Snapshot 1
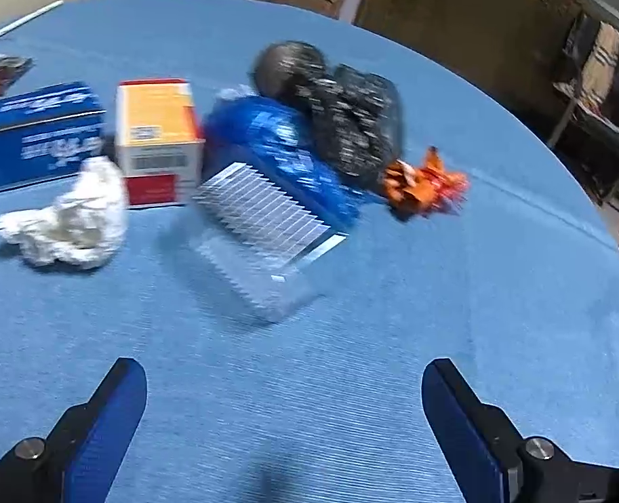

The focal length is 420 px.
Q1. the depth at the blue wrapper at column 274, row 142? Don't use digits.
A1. Twenty-three centimetres

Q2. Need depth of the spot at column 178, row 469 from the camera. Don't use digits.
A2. Fifteen centimetres

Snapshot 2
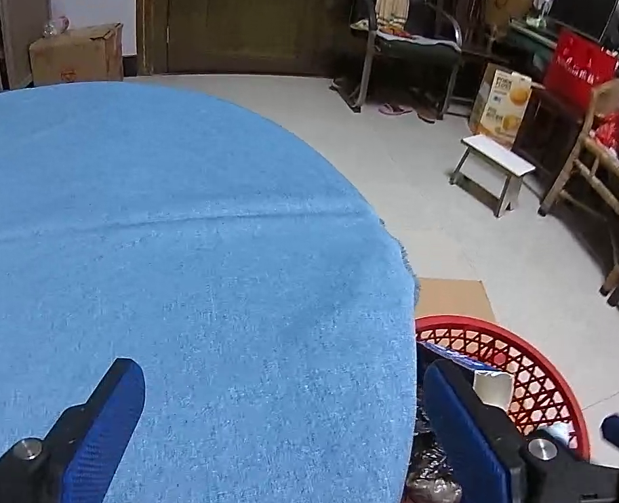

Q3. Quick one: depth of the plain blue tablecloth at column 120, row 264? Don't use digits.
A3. Thirty centimetres

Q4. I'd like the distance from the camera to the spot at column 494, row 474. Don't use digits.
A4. Seven centimetres

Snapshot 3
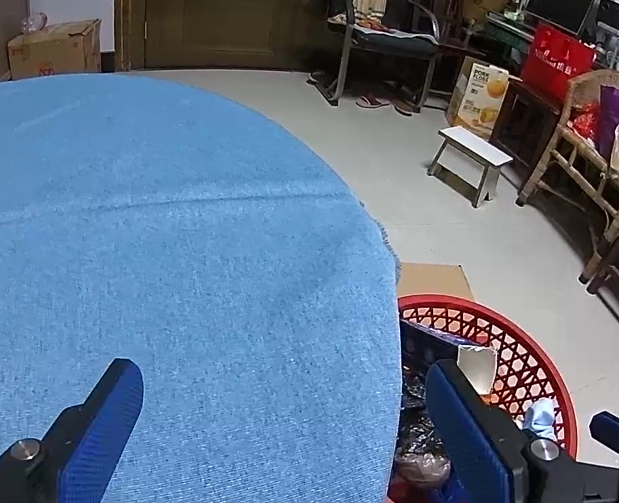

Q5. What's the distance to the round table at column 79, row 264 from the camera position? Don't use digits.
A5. Twenty-seven centimetres

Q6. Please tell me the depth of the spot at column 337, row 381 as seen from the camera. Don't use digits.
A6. Twenty-four centimetres

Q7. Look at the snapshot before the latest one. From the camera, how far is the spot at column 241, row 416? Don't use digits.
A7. Twenty-two centimetres

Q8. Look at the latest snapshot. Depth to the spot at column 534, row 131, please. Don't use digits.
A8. One hundred eighty-seven centimetres

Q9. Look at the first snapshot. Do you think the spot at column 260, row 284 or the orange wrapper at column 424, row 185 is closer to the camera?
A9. The spot at column 260, row 284

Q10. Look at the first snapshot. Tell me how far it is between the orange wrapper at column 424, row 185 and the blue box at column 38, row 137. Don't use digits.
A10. Twenty-seven centimetres

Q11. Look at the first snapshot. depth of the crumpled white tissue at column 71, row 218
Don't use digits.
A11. Eighteen centimetres

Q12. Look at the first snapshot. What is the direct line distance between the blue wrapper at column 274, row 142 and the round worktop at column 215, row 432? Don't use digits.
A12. Fifteen centimetres

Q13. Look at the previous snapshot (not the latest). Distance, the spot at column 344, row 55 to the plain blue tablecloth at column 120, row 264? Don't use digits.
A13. Two hundred sixty-six centimetres

